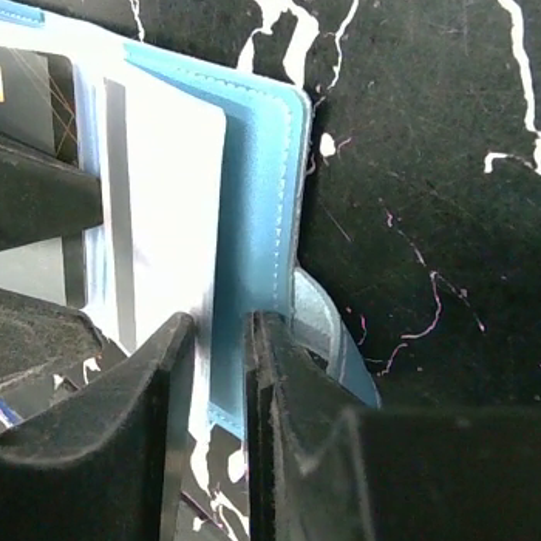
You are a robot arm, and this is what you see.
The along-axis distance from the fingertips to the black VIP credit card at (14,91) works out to 69 mm.
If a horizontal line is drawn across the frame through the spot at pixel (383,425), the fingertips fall above it.
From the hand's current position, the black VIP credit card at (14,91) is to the left.
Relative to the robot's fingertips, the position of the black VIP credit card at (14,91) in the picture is higher.
